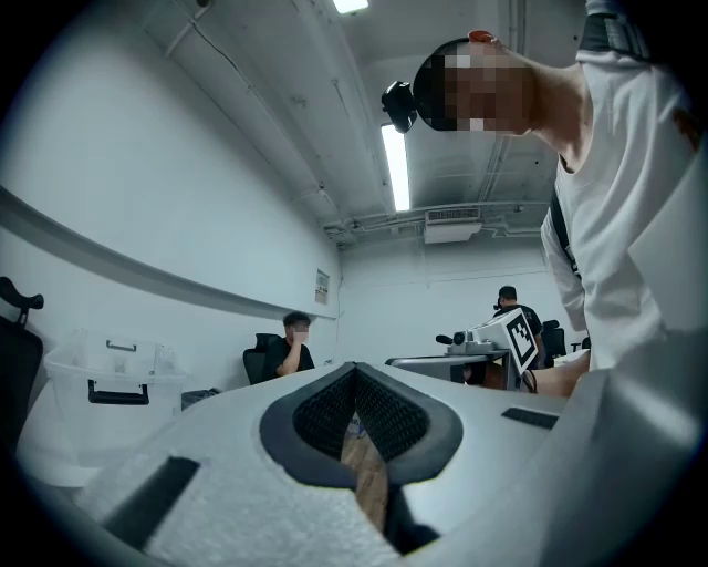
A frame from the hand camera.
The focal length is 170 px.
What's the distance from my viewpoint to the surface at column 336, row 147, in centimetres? 159.7
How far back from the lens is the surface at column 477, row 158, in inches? 58.0
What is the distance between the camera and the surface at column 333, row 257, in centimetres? 299.5
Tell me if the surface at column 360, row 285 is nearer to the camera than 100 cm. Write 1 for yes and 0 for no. 0
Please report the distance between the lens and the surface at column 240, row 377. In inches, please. 52.4
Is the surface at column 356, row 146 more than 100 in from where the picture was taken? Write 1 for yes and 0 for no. 0
